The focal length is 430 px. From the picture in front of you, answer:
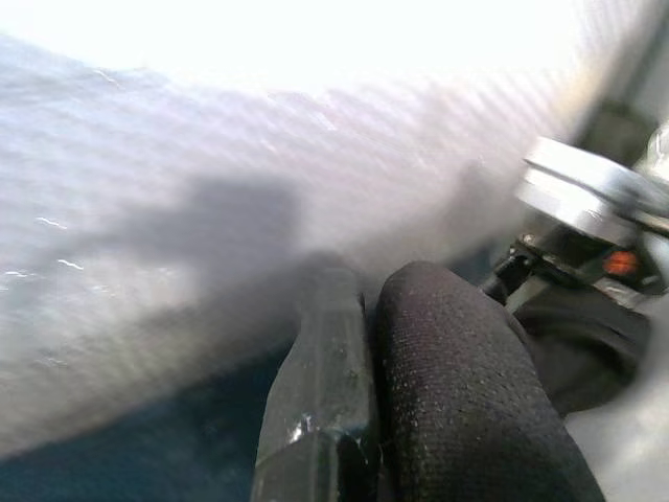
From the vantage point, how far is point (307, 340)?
0.073m

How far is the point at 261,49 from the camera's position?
0.146m

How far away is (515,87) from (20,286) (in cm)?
25.1

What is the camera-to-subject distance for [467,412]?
6.4 cm

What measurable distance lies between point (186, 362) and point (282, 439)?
0.172 meters

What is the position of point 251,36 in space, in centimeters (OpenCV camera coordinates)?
(-3.0, -7.2, 14.2)

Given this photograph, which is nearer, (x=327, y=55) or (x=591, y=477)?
(x=591, y=477)

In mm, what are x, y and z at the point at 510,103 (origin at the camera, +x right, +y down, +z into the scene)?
(98, -84, 241)

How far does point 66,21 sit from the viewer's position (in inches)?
4.50

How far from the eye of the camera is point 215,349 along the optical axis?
0.224 m

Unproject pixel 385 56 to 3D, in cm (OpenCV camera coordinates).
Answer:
(1.9, -8.0, 17.5)

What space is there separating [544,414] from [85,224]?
0.150 m

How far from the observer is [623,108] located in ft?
1.440

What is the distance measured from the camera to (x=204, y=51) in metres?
0.137

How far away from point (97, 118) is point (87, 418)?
0.510 feet

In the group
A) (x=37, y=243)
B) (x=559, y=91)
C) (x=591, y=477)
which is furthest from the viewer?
(x=559, y=91)

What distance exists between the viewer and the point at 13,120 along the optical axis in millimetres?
120

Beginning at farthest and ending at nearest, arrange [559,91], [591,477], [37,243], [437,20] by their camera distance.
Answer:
[559,91], [437,20], [37,243], [591,477]

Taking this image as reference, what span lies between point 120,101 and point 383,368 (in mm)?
116

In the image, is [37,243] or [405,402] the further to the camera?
[37,243]

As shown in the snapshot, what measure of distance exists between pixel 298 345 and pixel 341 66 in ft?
0.417

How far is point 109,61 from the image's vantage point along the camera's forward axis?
0.124 metres

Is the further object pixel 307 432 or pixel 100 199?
pixel 100 199
